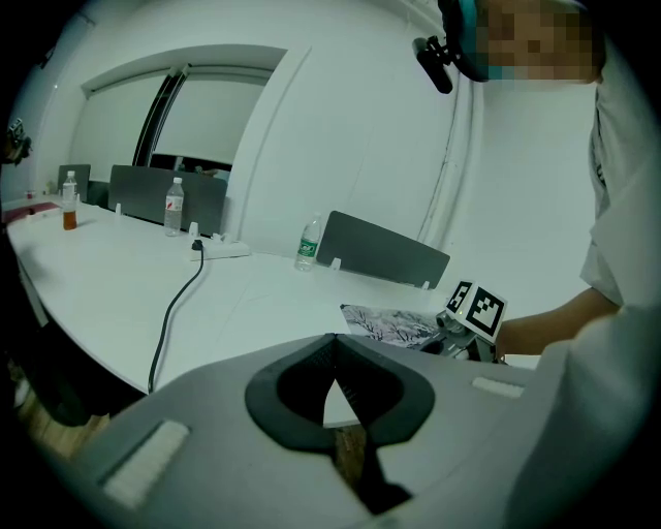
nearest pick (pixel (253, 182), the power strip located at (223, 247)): The power strip located at (223, 247).
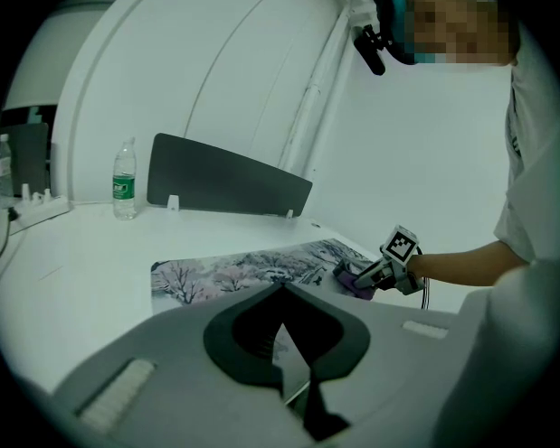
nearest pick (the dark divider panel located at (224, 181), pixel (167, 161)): Pixel (167, 161).
